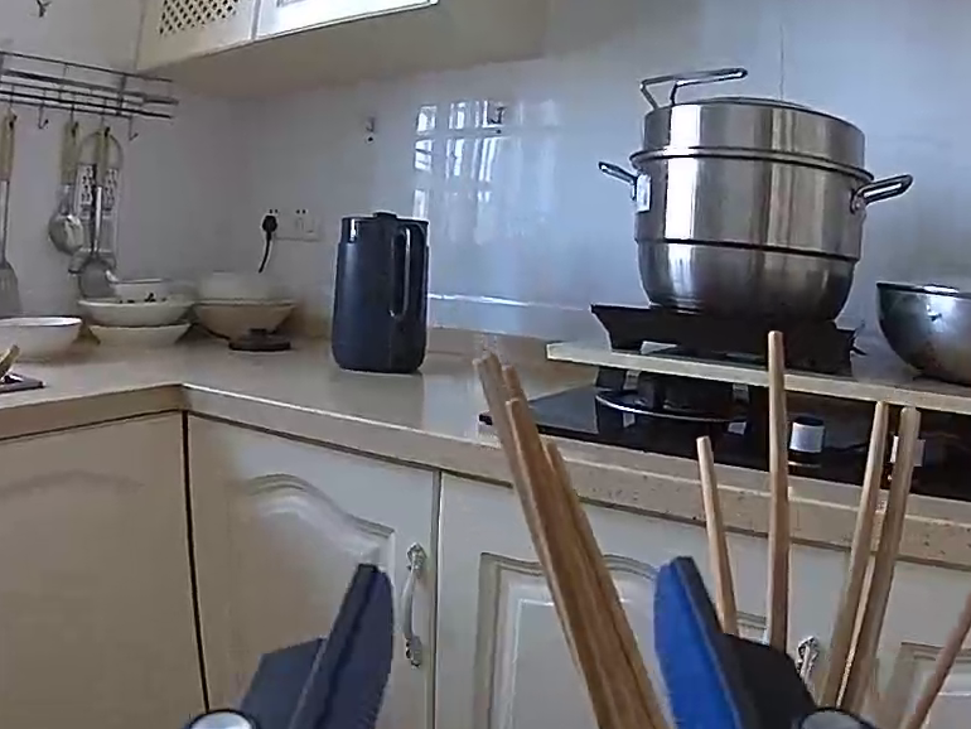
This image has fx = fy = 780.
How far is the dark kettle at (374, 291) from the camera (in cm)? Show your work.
Physical span ≈ 13.8 cm
Opposite edges: (335, 290), (427, 294)
Span in pixels = √((427 − 335)² + (294 − 290)²) = 92 px
Distance = focal length × physical span / span in pixels = 780 × 13.8 / 92 = 117.0 cm
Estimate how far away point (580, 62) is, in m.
1.271
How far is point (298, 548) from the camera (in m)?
0.895
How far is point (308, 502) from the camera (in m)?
0.874
